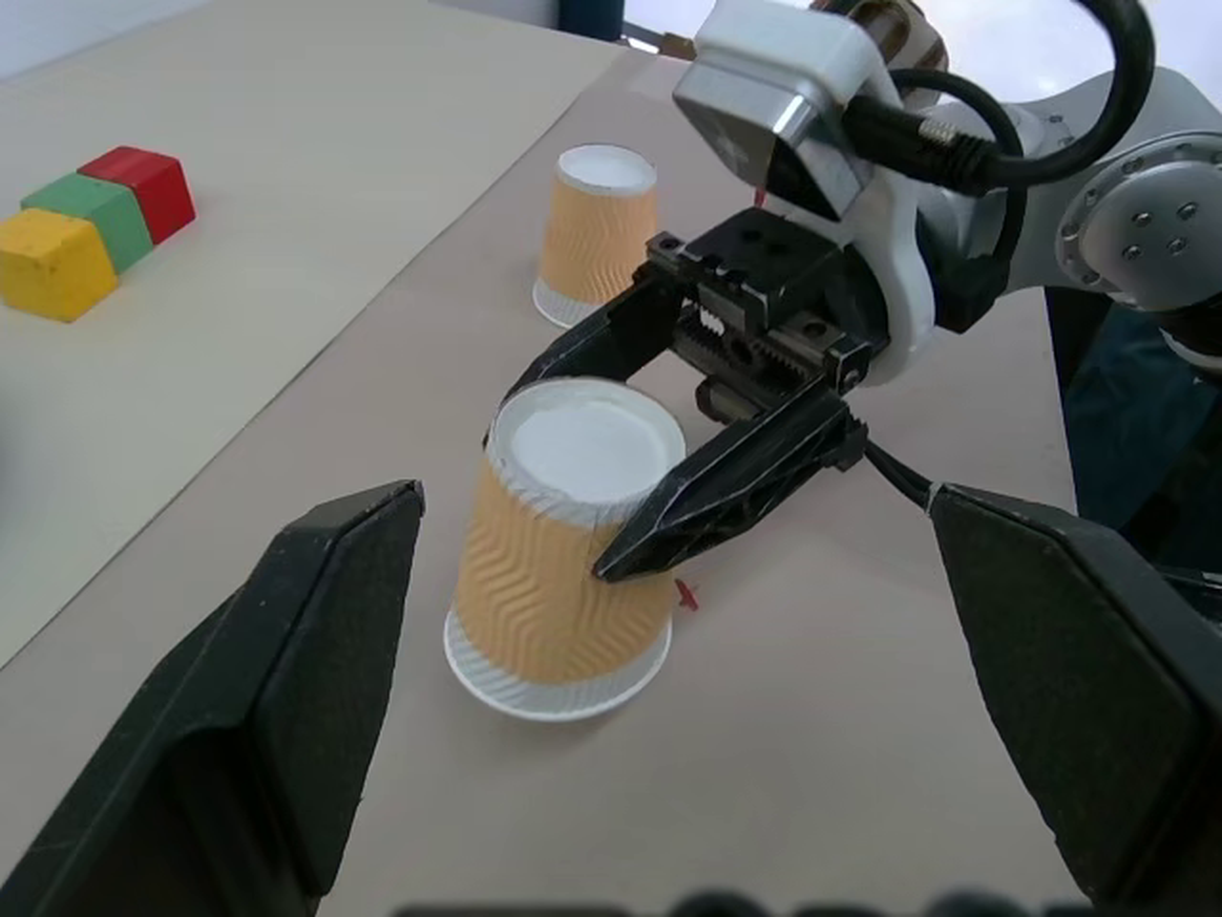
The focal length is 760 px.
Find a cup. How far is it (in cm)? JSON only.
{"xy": [548, 640], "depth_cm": 23.0}
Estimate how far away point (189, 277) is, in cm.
43.4
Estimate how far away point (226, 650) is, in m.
0.063
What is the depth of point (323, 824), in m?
0.070
